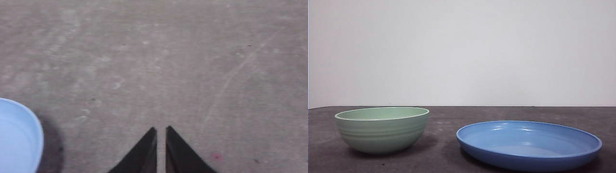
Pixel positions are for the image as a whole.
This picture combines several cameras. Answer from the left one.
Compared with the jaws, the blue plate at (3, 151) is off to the left.
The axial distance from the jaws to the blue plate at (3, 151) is 0.107 meters.
